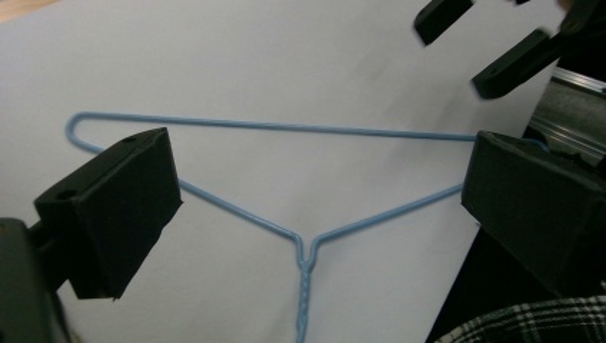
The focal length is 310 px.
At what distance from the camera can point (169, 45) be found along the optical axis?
0.33 m

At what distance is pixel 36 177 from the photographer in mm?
223

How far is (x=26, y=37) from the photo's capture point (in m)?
0.32

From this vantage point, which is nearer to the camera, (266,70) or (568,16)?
(568,16)

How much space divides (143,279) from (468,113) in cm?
29.2

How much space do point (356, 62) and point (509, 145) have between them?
0.883 ft

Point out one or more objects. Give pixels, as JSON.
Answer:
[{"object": "metal rail", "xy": [570, 113]}]

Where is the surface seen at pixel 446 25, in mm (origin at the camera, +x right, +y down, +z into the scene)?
(102, -105, 220)

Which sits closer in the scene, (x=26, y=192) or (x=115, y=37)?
(x=26, y=192)

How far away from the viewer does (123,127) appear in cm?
25.5

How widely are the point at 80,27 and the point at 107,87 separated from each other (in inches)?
4.54

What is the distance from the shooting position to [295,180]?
0.762 feet

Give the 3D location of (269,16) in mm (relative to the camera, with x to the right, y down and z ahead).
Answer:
(-40, -184, 366)

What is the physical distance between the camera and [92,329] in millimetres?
168

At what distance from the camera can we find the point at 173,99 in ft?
0.91

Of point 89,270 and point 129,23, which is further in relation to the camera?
point 129,23

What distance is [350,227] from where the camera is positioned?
211mm
